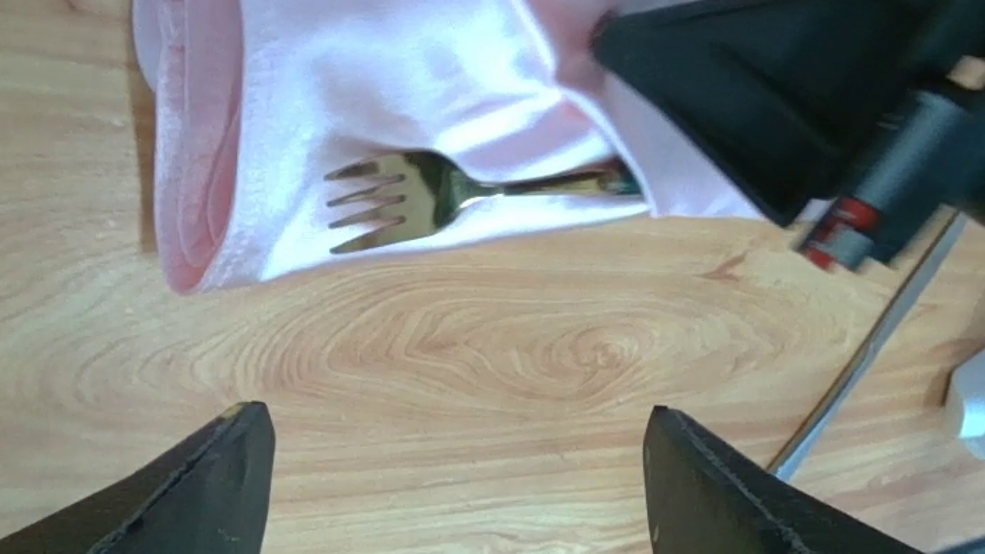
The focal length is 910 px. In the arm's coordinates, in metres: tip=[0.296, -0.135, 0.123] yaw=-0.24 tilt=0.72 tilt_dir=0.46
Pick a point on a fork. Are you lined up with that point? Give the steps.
Fork: pixel (415, 193)
Where the gripper would land, going straight down: (252, 256)
Offset right in the image: about 0.050 m
Offset up in the image: about 0.005 m
Image right, in the arm's axes = (cos(yaw), sin(yaw)) = (cos(-0.24), sin(-0.24)) = (0.971, -0.238)
Image up, in the arm's axes = (-sin(yaw), cos(yaw)) = (0.238, 0.971)
Move = offset right * image right + offset up * image up = 0.050 * (0.971, -0.238) + 0.005 * (0.238, 0.971) = (0.050, -0.007) m
Goal = tip + move = (0.296, -0.135) + (0.050, -0.007) = (0.346, -0.142) m
Distance to move = sqrt(0.050^2 + (-0.007)^2) = 0.050 m
Lined up (within 0.02 m)? 0.050 >= 0.02, so no
